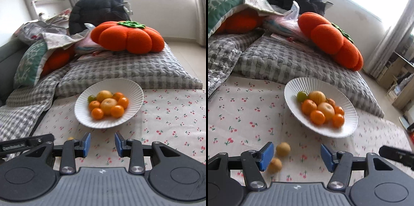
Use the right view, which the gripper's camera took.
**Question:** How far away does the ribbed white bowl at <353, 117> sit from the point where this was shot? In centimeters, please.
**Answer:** 36.4cm

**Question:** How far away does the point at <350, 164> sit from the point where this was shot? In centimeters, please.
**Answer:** 8.0cm

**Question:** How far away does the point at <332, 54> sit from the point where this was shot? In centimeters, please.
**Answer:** 50.3cm

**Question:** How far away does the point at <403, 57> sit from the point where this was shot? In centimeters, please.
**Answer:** 187.5cm

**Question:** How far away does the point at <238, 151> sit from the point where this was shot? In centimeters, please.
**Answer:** 20.7cm

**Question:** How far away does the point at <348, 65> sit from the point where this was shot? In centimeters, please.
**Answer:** 53.0cm

